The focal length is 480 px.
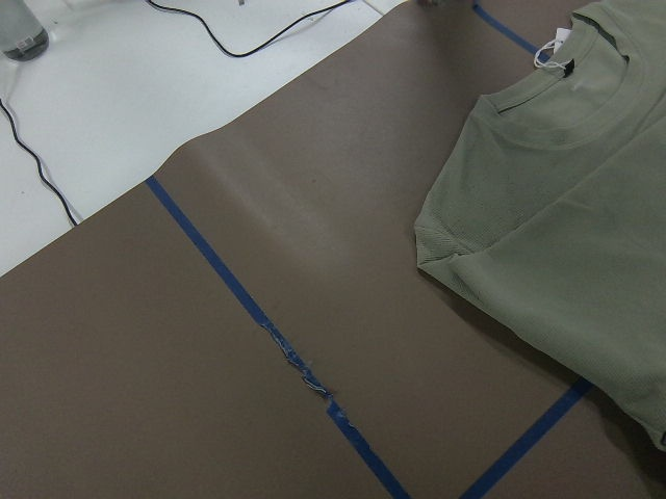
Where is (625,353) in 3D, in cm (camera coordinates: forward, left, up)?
(37.0, -22.4, -7.8)

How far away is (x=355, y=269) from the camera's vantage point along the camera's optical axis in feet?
1.396

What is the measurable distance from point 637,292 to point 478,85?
9.87 inches

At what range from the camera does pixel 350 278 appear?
0.423 metres

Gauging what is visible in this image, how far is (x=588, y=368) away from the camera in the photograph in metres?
0.365

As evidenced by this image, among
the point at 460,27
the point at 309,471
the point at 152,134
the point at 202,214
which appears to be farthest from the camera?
the point at 152,134

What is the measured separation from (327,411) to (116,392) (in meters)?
0.175

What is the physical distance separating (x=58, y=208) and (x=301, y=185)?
34.1 centimetres

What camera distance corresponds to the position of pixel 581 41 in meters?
0.510

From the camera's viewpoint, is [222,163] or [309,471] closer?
[309,471]

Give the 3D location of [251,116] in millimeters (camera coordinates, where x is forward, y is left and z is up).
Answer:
(507, 86, 142)

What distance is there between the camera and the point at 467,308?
404 millimetres

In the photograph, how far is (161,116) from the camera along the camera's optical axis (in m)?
0.655

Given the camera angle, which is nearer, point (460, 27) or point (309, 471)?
point (309, 471)

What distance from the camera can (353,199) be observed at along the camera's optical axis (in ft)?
1.495

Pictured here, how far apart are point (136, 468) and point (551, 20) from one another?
596 millimetres

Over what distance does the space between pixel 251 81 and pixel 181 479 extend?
1.670ft

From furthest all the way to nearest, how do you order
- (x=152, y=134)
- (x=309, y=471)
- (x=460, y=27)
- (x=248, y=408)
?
(x=152, y=134), (x=460, y=27), (x=248, y=408), (x=309, y=471)

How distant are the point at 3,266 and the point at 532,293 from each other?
1.920 feet

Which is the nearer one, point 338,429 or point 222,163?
point 338,429

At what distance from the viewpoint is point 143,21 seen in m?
0.738

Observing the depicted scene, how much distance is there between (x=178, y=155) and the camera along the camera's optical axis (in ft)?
1.618

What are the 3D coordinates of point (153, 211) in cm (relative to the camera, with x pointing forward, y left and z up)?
(46.8, 17.4, 3.9)
